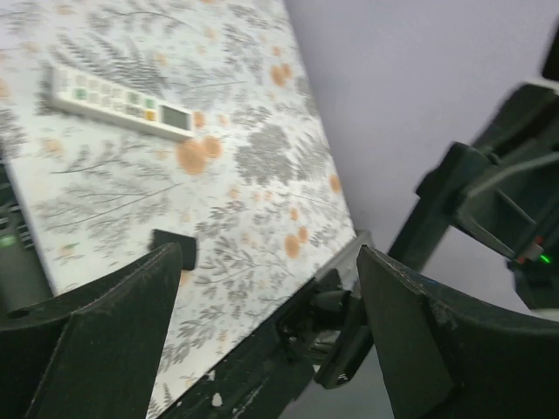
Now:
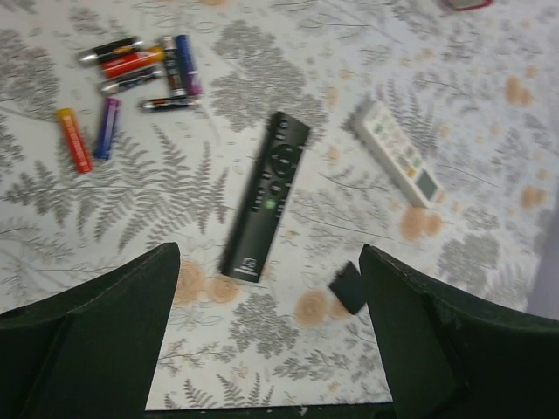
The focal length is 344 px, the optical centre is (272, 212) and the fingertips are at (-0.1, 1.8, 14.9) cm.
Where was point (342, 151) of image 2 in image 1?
[61, 136]
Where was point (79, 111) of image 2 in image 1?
out of view
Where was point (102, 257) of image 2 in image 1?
out of view
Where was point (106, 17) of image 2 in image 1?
out of view
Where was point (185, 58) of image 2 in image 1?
out of view
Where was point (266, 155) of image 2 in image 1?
out of view
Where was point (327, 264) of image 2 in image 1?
[132, 247]
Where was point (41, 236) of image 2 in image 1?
out of view
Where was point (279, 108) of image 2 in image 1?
out of view
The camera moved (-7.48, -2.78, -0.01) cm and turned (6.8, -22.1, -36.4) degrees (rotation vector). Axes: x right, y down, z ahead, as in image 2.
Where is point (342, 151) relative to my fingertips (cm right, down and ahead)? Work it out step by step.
Same point in image 1: (61, 136)
Lens distortion: small
Without the rotation = (61, 136) rotated by (-6.8, 22.1, 36.4) degrees = (270, 125)
Shift in x = 270 - 342 = -72 px
Pixels from centre = 270 - 272 = -2 px
Depth = (focal length * move right - pixels from centre * move ahead) / shift = (344 * (-7.48) - (-2) * (-0.01)) / (-72) = (-2573.12 - 0.02) / (-72) = -2573.14 / (-72) = 35.7 cm
Right of the camera = (x - centre x) * depth / focal length = (342 - 272) * 35.7 / 344 = 7.3 cm
Down from the camera = (y - centre y) * depth / focal length = (151 - 212) * 35.7 / 344 = -6.3 cm
Offset = (right, down, depth) - fingertips = (7.3, -6.3, 35.7) - (-0.1, 1.8, 14.9) = (7.4, -8.1, 20.8) cm
Between the fingers? no
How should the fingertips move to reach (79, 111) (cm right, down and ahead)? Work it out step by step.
Same point in image 1: out of view, so can't triangulate
Estimated depth: about 23.4 cm
Right of the camera: about -13.3 cm
Down from the camera: about -7.0 cm
Offset = (right, down, depth) - fingertips = (-13.3, -7.0, 23.4) - (-0.1, 1.8, 14.9) = (-13.2, -8.8, 8.5) cm
Between the fingers? no
